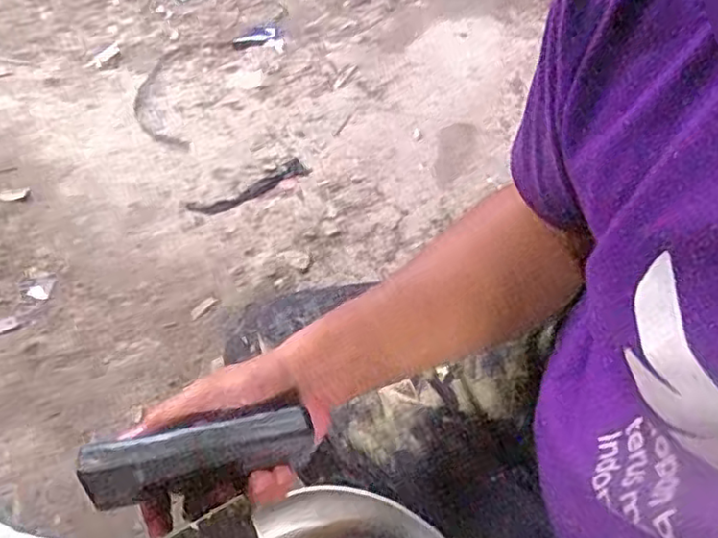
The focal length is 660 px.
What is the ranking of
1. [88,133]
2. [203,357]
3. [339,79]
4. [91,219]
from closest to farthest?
[203,357] < [91,219] < [88,133] < [339,79]

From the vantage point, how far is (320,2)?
4.964 feet

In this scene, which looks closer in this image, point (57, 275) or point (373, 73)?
point (57, 275)

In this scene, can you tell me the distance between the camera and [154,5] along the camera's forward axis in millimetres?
1509

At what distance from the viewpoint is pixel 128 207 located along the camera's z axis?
3.614 feet

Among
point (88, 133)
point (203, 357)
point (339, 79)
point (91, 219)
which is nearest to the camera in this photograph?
point (203, 357)

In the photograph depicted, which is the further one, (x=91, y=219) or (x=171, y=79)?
(x=171, y=79)

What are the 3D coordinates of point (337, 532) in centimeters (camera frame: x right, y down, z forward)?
(-1.9, 23.7, 59.3)

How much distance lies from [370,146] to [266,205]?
23.3 centimetres

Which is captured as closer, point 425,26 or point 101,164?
point 101,164

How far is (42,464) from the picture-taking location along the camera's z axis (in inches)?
32.27

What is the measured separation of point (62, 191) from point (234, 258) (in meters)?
0.332

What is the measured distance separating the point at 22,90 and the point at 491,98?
922 millimetres

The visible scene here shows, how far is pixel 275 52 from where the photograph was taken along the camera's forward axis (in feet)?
4.584

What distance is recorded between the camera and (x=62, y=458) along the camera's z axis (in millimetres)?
827

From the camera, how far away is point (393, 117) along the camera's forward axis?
1259mm

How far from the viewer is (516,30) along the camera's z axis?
142.4 centimetres

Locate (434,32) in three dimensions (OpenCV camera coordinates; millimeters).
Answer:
(164, -514, 1434)

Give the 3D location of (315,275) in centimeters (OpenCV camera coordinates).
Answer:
(-6.8, 1.0, 102.2)

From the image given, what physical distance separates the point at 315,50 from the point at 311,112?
0.708 feet

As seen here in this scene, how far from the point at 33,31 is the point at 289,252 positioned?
0.865m

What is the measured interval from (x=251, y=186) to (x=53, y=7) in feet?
2.540

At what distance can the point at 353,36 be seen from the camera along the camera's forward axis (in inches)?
55.77
